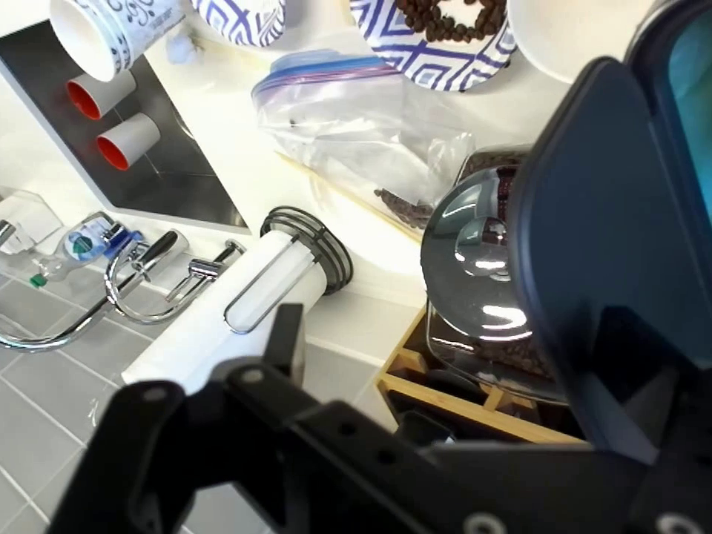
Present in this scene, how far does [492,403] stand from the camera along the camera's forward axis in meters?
0.505

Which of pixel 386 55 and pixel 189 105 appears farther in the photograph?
pixel 189 105

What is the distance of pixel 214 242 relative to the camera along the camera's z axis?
1.076 meters

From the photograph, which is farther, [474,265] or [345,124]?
[345,124]

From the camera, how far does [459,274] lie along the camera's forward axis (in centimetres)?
40.7

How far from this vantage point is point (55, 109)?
1176 millimetres

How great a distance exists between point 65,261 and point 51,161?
24.9 cm

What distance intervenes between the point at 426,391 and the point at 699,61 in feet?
1.302

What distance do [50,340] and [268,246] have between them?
521 mm

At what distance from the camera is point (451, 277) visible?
0.411 metres

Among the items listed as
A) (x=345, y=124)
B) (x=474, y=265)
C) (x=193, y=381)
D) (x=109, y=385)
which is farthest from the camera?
(x=109, y=385)

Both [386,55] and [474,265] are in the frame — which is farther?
[386,55]

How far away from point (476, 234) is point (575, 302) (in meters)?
0.252

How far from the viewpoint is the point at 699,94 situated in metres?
0.216

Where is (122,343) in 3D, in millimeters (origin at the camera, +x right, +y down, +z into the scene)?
(-449, 146, 1035)

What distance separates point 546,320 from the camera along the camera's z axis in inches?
5.50

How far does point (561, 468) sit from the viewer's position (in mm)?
92

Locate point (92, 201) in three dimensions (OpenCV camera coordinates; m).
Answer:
(-0.663, -0.165, 1.357)

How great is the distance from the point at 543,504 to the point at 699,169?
0.642ft

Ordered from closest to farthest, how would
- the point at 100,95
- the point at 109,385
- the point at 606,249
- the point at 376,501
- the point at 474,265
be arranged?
the point at 376,501
the point at 606,249
the point at 474,265
the point at 109,385
the point at 100,95

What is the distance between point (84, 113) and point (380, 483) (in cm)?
126.9

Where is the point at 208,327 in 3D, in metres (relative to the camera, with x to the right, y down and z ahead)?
(-0.190, 0.077, 0.693)

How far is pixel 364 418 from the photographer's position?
9.5 centimetres
